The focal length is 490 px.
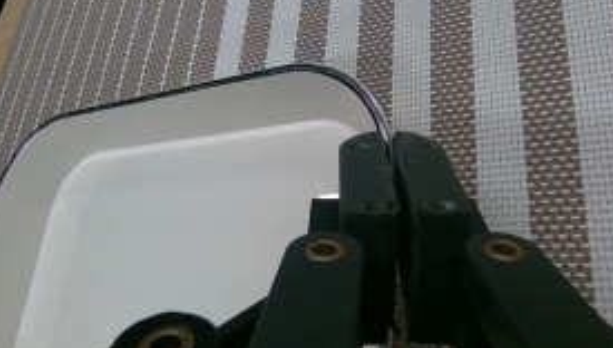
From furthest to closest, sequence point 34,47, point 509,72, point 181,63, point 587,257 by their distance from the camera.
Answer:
point 34,47
point 181,63
point 509,72
point 587,257

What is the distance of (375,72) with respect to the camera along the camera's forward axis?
137mm

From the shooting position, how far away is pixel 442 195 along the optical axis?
73 millimetres

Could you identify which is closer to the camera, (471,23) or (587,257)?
(587,257)

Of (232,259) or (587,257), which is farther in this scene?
(232,259)

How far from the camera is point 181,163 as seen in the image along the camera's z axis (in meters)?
0.160

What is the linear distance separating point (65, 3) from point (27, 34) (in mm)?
29

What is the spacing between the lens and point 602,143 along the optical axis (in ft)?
0.327

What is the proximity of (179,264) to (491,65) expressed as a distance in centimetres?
10.1

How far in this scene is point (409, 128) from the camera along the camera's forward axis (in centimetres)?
12.6

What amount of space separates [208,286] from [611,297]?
0.093 m

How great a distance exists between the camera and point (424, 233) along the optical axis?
0.070 meters

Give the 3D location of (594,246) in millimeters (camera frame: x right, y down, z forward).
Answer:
(59, 15, 95)

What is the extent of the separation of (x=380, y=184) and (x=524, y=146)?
0.049 metres

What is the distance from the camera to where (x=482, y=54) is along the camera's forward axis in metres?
0.121

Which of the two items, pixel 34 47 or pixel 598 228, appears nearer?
pixel 598 228

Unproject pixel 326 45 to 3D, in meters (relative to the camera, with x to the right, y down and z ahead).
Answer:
(0.006, -0.040, 0.149)

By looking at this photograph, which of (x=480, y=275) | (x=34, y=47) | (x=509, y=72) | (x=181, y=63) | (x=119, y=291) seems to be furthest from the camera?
(x=34, y=47)

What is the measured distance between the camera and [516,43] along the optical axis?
117 mm

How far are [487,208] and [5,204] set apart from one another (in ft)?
0.531

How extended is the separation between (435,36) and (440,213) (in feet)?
0.252

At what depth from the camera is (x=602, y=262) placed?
0.308 feet

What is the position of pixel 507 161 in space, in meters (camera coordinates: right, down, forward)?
(0.047, -0.003, 0.110)
